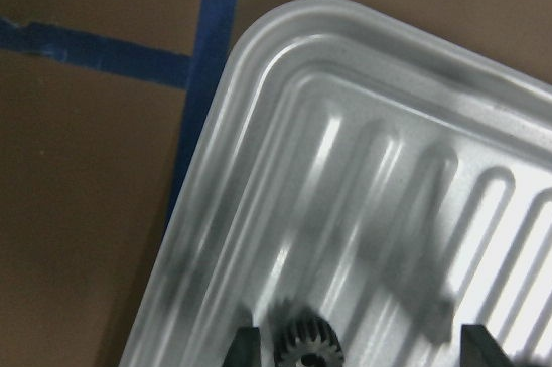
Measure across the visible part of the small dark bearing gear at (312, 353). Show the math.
Actual size ~ 2.0 cm
Endpoints: (276, 366), (339, 345)
Size in the image = sqrt((339 - 276)**2 + (366 - 345)**2) = 66 px
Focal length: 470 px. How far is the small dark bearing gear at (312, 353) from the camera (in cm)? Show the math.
Distance from the camera = focal length * actual size / size in the image = 470 * 2.0 / 66 = 14.2 cm
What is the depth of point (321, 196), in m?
0.146
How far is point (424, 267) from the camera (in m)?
0.153
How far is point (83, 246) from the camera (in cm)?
14.6
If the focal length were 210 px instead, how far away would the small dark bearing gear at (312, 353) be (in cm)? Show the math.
Distance from the camera = focal length * actual size / size in the image = 210 * 2.0 / 66 = 6.4 cm
